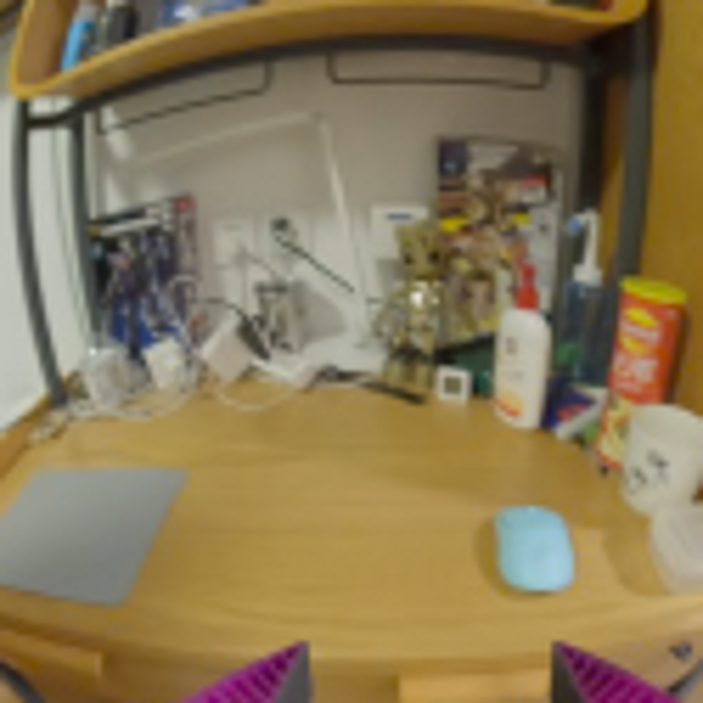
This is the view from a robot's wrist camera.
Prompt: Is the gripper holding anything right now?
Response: No, the gripper's jaws are open and nothing is between them.

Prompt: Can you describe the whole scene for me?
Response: The view shows a desk against a pale wall, with a shelf above it and a white lamp at the back. Tangled cables and chargers sit on the left, while bottles, a red can with a yellow lid and a white cup stand on the right. A light blue computer mouse and a flat grey rectangle lie nearer the front.

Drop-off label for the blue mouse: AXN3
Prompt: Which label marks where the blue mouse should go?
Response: AXN3

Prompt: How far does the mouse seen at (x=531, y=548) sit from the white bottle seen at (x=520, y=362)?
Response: 25.2 centimeters.

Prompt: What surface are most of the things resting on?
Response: A wooden desk

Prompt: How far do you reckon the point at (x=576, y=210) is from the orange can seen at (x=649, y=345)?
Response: 38.5 centimeters.

